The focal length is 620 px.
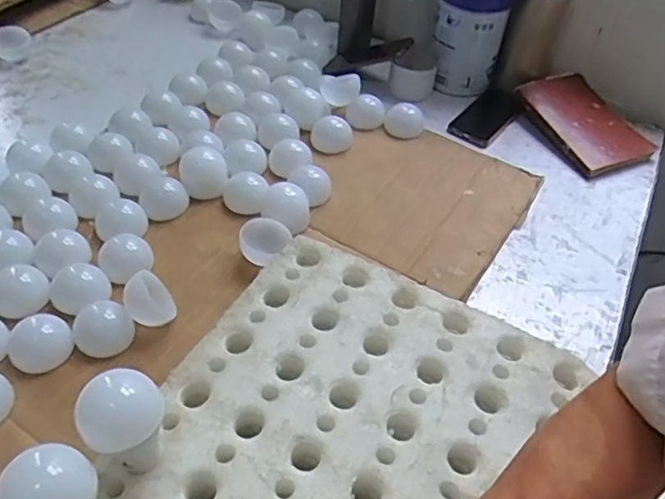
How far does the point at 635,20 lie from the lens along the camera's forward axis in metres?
1.012

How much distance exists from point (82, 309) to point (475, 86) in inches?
30.09

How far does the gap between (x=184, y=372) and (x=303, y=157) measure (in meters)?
0.414

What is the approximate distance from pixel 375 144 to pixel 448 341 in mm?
443

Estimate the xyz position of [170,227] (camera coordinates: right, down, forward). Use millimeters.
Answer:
(-220, -30, 843)

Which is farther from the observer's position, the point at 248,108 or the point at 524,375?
the point at 248,108

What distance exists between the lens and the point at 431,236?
2.819 ft

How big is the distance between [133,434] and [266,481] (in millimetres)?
123

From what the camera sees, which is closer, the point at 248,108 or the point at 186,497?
the point at 186,497

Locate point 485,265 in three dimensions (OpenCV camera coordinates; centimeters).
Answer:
(20.7, 2.2, 83.5)

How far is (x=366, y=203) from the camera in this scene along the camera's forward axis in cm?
89.0

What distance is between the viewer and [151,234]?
2.738 feet

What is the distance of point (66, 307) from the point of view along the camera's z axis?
72.3 centimetres

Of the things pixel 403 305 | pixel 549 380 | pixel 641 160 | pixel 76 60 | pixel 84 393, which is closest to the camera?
pixel 84 393

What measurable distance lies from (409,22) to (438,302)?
2.282ft

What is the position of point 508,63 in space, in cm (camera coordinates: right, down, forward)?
(31.1, -32.7, 108.8)

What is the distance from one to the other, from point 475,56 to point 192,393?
0.774m

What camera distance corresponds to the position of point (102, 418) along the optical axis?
0.478 m

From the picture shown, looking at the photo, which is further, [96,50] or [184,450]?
[96,50]

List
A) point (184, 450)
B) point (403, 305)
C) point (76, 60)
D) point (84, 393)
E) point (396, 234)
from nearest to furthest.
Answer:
1. point (84, 393)
2. point (184, 450)
3. point (403, 305)
4. point (396, 234)
5. point (76, 60)

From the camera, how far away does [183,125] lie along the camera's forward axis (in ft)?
3.155

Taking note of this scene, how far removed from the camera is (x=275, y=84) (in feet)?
3.416

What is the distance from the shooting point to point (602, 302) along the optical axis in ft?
2.657
